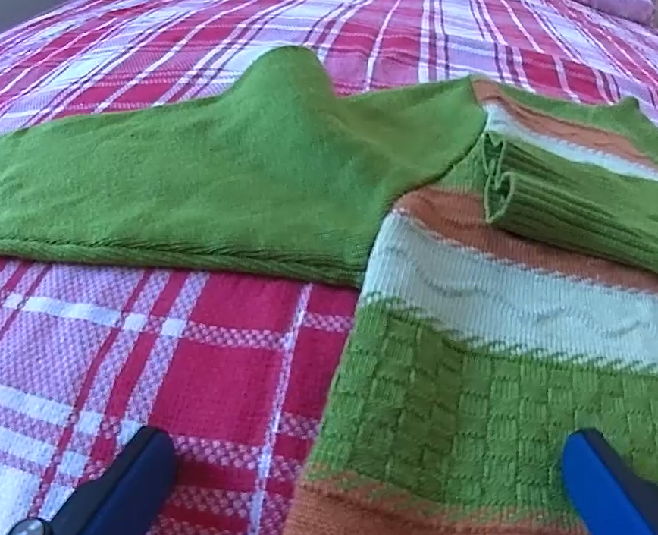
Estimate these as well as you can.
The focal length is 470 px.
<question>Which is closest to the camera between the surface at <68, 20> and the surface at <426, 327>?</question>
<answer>the surface at <426, 327></answer>
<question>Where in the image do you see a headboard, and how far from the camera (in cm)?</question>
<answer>not found</answer>
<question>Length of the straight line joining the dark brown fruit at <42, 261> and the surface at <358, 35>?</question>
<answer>not visible</answer>
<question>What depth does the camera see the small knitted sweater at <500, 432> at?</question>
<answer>about 10.8 cm</answer>
